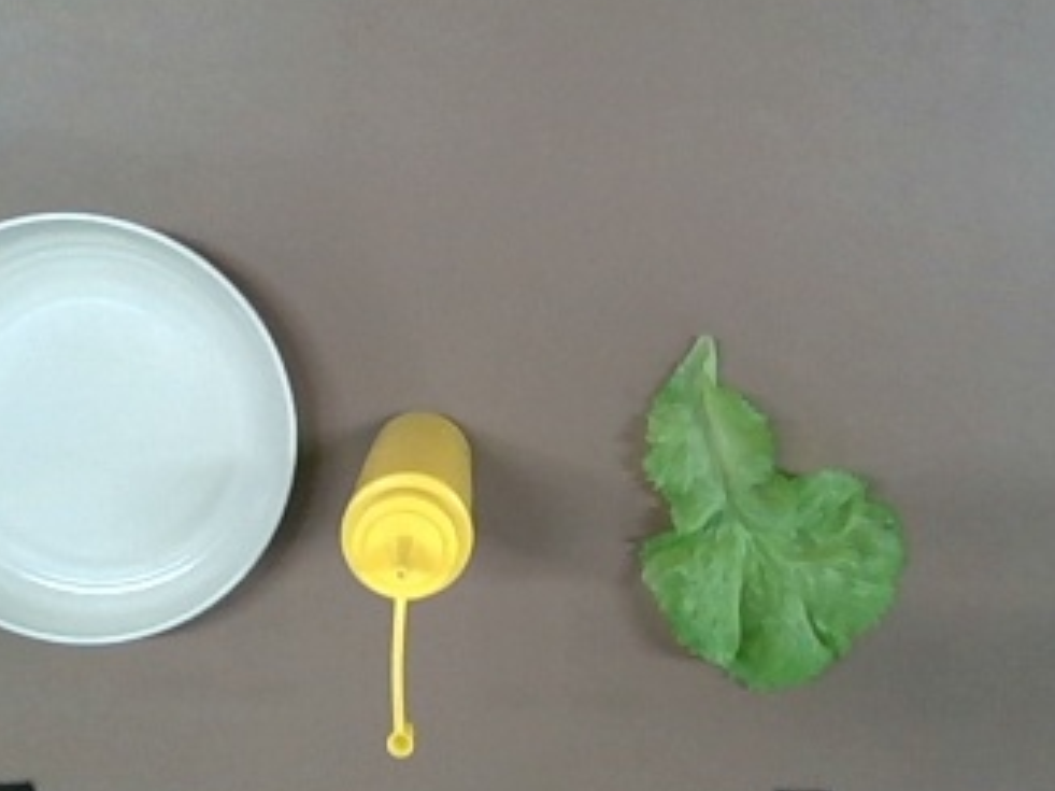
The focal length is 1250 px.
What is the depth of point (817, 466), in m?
0.594
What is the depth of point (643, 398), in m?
0.588
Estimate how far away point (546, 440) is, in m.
0.591
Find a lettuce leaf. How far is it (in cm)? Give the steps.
Pixel: (759, 540)
Endpoints: (642, 441), (856, 637)
Apparent size = sqrt((856 - 642)^2 + (637 - 441)^2) = 290 px
Real size: about 14.1 cm
Depth = focal length * real size / apparent size = 1250 * 14.1 / 290 = 60.8 cm
